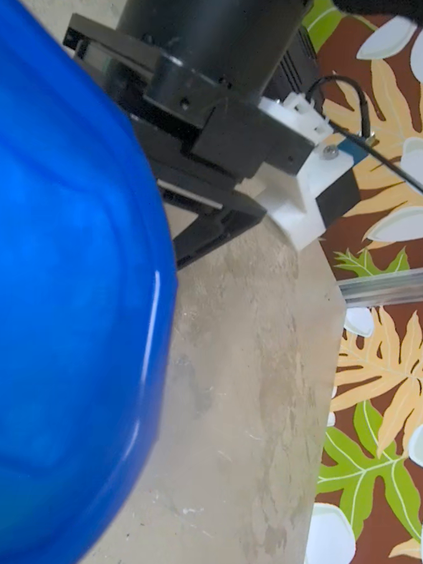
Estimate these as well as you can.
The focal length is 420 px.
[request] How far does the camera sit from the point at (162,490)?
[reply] Roughly 28.1 cm
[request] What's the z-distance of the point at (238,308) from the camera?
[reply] Roughly 41.2 cm
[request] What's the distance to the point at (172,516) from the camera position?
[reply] Roughly 28.4 cm
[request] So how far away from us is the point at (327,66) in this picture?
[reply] Roughly 53.7 cm
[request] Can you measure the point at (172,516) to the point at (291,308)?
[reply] Roughly 29.0 cm
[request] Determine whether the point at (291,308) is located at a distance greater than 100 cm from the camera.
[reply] No
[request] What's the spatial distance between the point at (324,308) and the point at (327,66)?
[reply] Roughly 30.5 cm
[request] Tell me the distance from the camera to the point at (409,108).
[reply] Roughly 54.3 cm
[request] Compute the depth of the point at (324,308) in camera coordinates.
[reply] Roughly 61.0 cm
